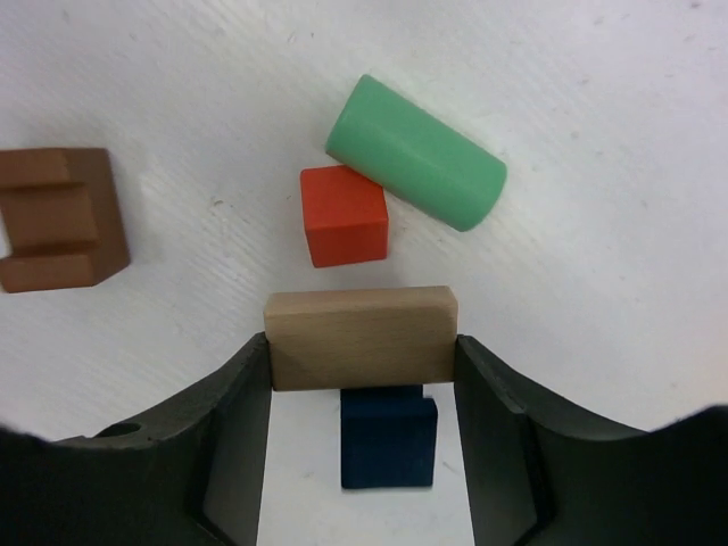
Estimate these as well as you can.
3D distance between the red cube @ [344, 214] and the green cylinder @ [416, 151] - 3.4 centimetres.
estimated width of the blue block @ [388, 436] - 2.9 centimetres.
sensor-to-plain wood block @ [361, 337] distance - 13.8 centimetres.
